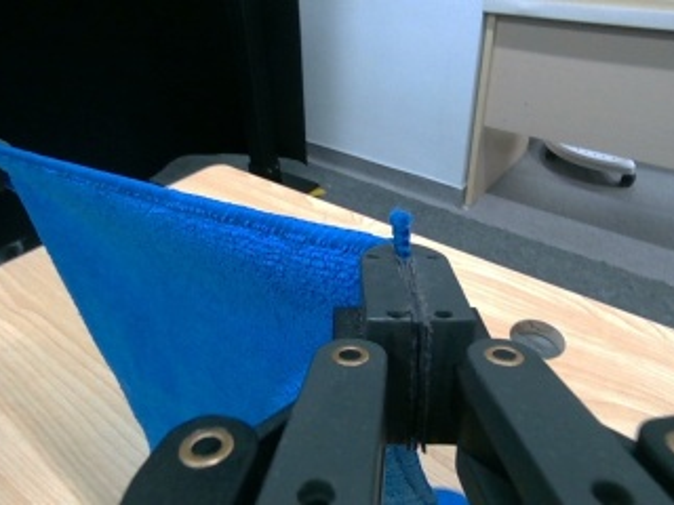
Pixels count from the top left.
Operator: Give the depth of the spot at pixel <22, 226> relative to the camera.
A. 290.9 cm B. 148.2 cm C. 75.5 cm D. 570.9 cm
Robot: B
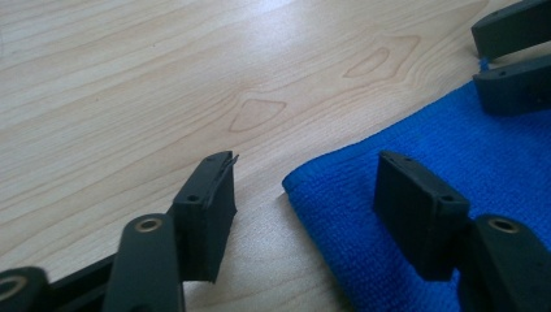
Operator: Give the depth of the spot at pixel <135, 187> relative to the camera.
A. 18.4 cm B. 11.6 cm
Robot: B
